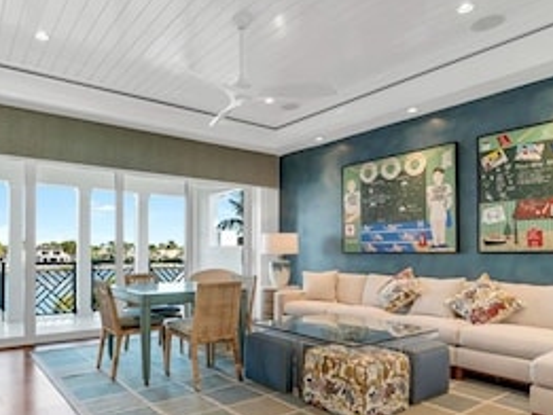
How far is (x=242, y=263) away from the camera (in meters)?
6.82

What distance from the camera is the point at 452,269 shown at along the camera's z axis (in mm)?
4910

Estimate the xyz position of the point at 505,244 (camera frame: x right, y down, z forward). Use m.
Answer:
(2.07, 0.40, 4.52)

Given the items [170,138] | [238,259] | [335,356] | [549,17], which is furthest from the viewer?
[238,259]

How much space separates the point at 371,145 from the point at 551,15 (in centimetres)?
231

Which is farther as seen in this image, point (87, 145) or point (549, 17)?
point (87, 145)

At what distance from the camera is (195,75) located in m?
4.48

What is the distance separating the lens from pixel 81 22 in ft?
11.1

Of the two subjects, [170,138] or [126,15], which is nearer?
[126,15]

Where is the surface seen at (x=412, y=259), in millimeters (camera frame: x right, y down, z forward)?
(1456, 641, 5299)

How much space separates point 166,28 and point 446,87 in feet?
8.85

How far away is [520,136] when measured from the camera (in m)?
4.51

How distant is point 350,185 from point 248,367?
3167 mm

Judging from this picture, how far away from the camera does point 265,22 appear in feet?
11.8

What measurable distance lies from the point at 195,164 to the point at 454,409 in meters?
4.18

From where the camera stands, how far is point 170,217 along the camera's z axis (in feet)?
19.9

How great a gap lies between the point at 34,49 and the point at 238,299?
2.78 meters

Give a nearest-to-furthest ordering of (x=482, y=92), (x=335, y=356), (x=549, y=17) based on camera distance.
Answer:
1. (x=335, y=356)
2. (x=549, y=17)
3. (x=482, y=92)

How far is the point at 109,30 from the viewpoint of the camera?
3544 mm

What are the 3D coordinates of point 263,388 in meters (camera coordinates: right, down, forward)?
(-0.13, 1.38, 3.25)

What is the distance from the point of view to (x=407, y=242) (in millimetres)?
5305

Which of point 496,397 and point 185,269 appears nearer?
point 496,397

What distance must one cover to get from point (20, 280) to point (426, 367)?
164 inches
